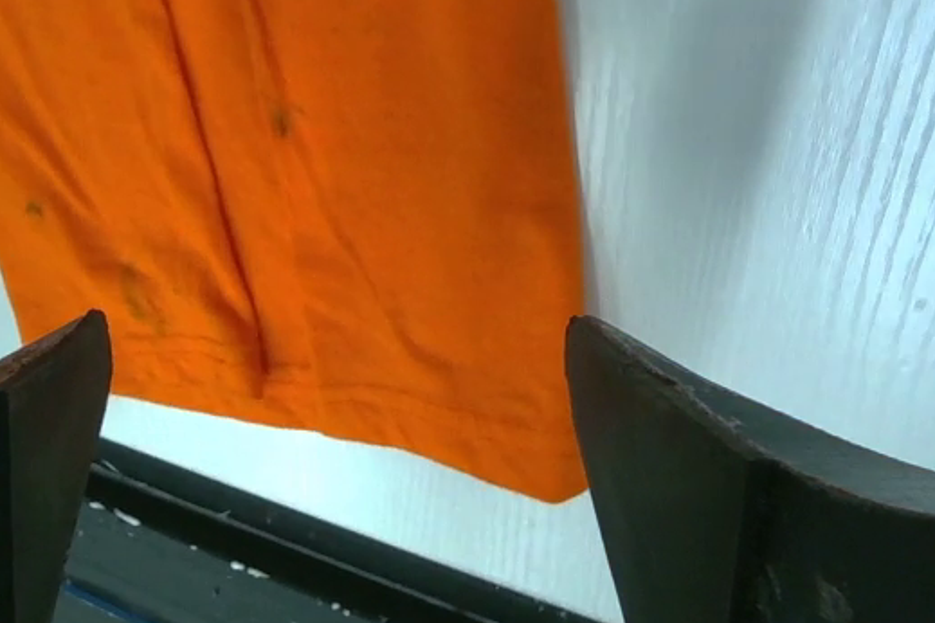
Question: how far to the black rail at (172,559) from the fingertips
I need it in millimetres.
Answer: It measures 243 millimetres.

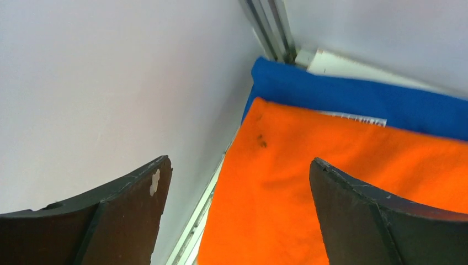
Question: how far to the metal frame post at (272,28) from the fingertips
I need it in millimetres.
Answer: It measures 206 millimetres.

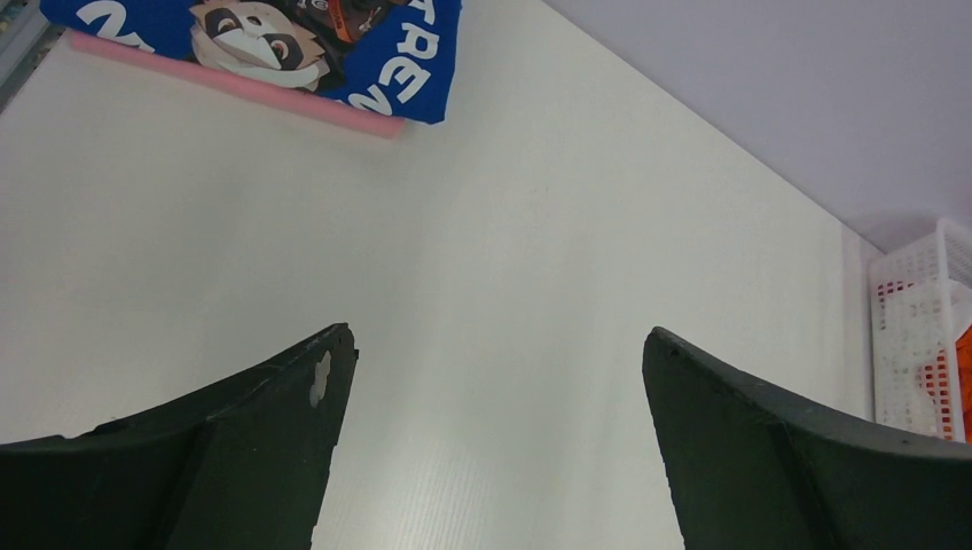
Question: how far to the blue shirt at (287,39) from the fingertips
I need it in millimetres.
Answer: It measures 276 millimetres.

